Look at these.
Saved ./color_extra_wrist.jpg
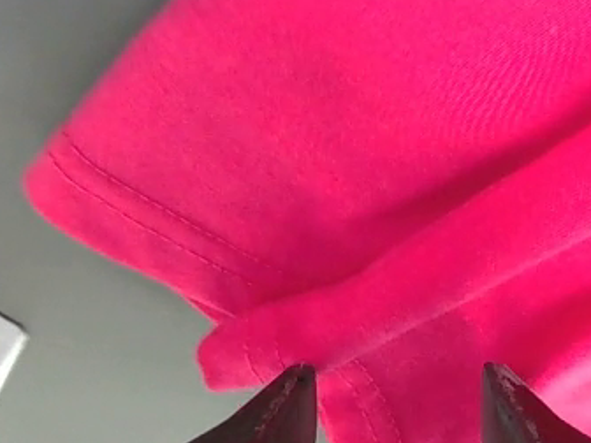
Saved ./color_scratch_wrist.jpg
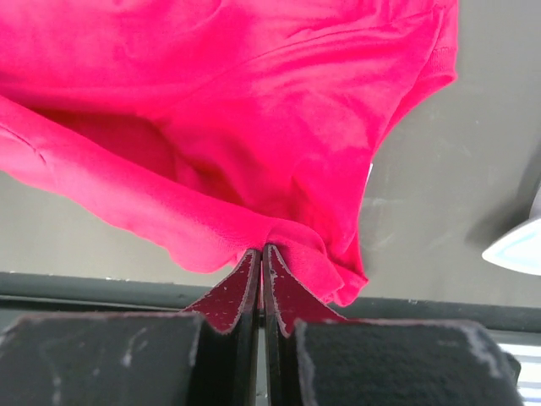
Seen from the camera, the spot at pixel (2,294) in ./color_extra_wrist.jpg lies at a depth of 7.7 inches.
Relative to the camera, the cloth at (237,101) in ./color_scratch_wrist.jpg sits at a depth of 9.4 inches.
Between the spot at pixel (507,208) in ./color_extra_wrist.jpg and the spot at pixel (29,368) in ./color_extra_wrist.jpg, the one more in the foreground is the spot at pixel (507,208) in ./color_extra_wrist.jpg.
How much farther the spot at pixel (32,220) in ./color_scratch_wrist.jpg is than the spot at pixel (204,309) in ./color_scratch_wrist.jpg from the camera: 8.4 inches.
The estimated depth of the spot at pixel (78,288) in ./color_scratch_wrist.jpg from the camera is 12.4 inches.
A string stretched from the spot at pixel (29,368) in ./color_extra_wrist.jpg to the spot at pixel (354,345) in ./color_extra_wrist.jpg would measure 4.5 inches.
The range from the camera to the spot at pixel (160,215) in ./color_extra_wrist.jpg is 5.9 inches.
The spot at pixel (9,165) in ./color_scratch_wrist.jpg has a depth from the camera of 9.0 inches.
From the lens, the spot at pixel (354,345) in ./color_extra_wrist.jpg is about 5.8 inches away.
